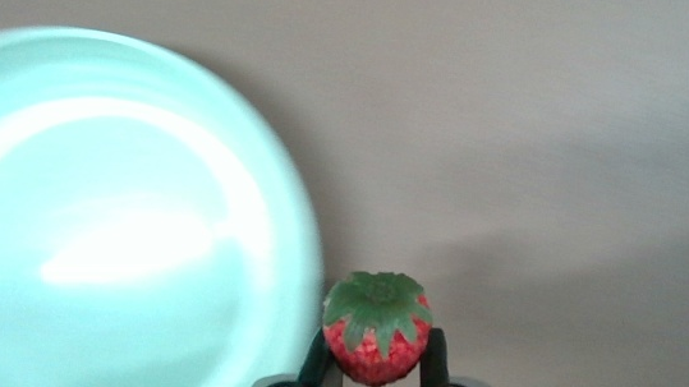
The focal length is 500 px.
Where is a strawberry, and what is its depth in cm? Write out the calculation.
Pixel: (375, 326)
Edge pixels: (374, 386), (379, 272)
Apparent span = sqrt((379 - 374)**2 + (386 - 272)**2) = 114 px
Actual span ~ 3.3 cm
Distance from the camera = focal length * actual span / apparent span = 500 * 3.3 / 114 = 14.5 cm
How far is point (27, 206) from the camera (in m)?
0.210
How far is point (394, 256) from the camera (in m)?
0.217
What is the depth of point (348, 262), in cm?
21.6
